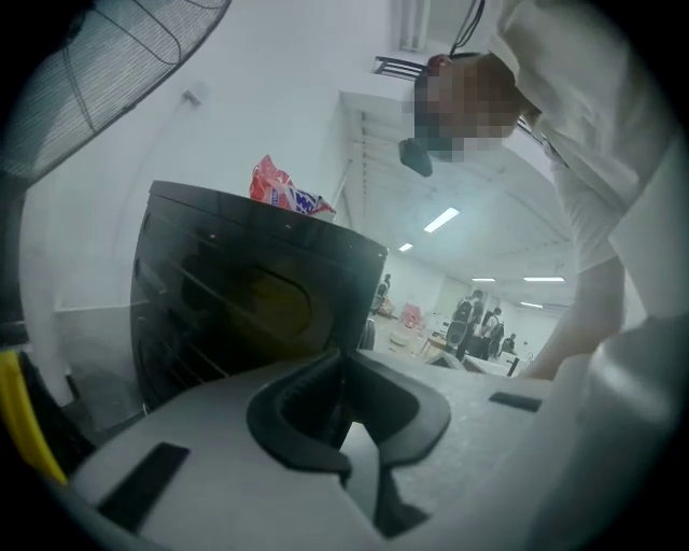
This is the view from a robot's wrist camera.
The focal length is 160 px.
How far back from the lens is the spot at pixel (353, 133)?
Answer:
1.69 m
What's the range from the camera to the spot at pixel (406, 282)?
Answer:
6.62 m
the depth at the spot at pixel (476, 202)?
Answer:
2.14 m
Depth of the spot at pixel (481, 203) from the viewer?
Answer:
2.09 m
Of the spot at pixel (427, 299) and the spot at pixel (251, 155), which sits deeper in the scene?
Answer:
The spot at pixel (427, 299)
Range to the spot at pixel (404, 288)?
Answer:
6.63 m
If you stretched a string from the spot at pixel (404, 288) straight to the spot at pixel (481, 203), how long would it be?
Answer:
4.88 m
